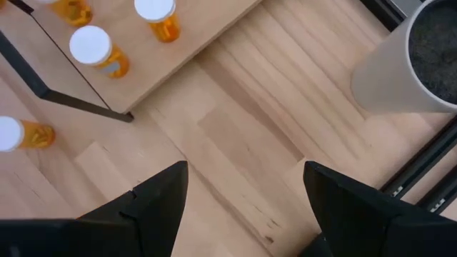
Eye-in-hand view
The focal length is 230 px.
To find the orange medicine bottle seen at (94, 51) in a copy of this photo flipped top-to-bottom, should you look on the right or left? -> left
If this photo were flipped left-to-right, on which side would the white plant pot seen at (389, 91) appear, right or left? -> left
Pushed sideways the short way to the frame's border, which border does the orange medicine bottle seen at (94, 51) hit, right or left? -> left
